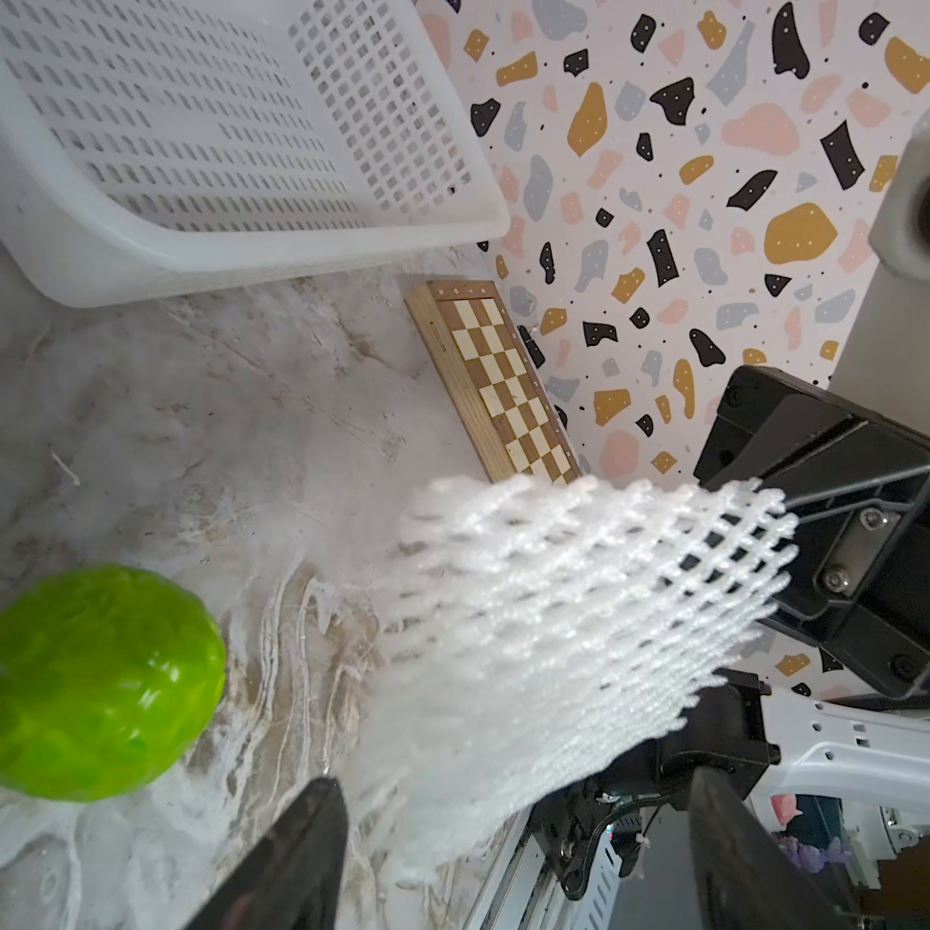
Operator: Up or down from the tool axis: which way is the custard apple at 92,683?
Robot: Down.
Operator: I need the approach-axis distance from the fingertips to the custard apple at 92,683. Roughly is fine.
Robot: 6 centimetres.
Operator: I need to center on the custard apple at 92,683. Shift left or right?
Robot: Left.
